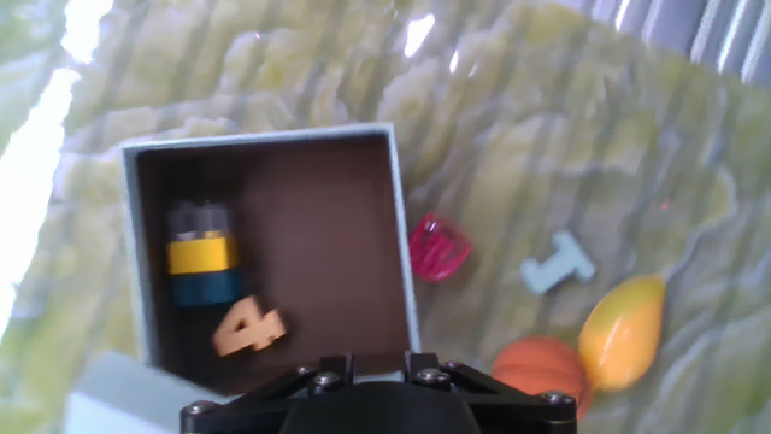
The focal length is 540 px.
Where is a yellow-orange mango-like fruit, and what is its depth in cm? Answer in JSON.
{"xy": [619, 336], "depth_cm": 34.2}
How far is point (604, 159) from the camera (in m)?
0.37
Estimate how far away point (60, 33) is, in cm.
34.8
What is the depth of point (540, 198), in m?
0.37
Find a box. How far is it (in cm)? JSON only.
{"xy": [306, 185], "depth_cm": 35.9}
